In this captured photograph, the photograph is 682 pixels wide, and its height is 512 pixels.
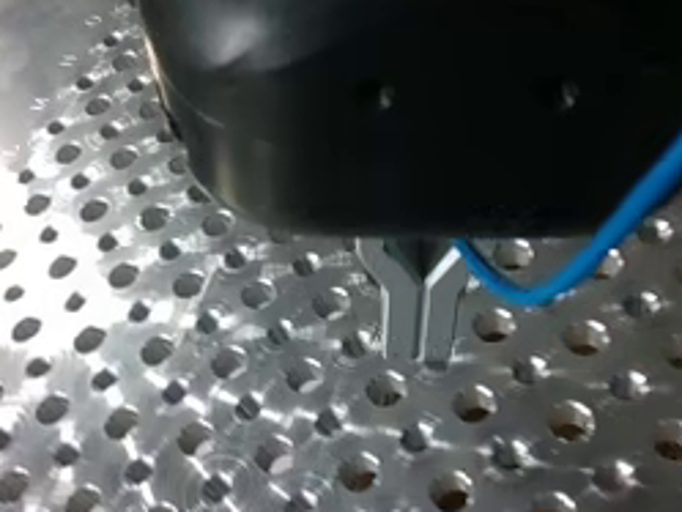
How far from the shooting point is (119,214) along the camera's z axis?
0.24 meters

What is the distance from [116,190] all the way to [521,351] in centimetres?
12.9

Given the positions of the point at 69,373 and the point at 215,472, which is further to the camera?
the point at 69,373

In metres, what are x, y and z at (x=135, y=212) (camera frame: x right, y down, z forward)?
(-0.058, -0.012, 0.238)

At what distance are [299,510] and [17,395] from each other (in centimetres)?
8.3

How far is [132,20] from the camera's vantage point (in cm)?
29.3

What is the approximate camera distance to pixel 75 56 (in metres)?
0.29

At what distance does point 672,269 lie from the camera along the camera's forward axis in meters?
0.19

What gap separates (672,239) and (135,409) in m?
0.13

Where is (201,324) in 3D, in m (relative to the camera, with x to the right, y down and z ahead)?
(-0.035, 0.017, 0.210)

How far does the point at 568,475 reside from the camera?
0.543 ft

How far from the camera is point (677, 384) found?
170mm

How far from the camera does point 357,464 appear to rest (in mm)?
177

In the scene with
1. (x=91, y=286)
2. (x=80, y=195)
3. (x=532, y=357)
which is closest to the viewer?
(x=532, y=357)

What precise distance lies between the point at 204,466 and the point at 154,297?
0.05 m

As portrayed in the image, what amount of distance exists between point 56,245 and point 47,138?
0.05 metres

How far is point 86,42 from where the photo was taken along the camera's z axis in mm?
292

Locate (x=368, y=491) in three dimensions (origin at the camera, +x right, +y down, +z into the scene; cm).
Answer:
(0.6, 5.0, 17.3)

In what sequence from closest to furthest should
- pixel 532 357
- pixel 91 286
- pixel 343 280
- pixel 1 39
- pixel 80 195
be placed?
pixel 532 357, pixel 343 280, pixel 91 286, pixel 80 195, pixel 1 39

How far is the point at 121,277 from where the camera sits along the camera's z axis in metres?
0.23

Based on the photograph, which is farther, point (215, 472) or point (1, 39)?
point (1, 39)

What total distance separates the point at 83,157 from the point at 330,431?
0.416 feet

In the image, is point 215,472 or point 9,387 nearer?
point 215,472
